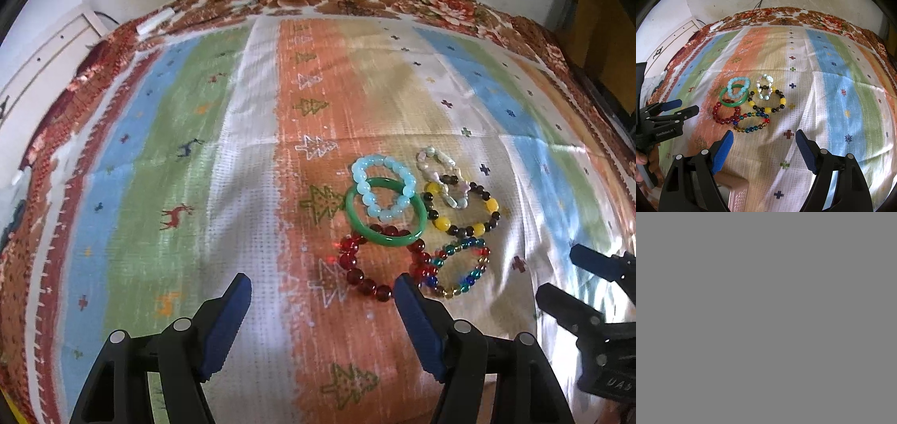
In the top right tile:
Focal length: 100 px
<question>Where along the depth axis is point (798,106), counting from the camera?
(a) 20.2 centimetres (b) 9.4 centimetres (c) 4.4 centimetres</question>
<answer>a</answer>
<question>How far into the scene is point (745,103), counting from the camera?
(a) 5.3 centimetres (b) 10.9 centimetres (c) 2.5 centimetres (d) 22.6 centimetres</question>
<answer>d</answer>
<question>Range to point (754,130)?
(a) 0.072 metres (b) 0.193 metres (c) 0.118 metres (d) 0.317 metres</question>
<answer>b</answer>
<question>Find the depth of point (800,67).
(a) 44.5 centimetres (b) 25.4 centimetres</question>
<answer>b</answer>
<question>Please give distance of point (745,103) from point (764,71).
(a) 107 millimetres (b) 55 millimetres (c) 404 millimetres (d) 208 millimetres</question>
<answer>a</answer>
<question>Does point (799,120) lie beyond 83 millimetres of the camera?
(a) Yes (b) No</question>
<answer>a</answer>
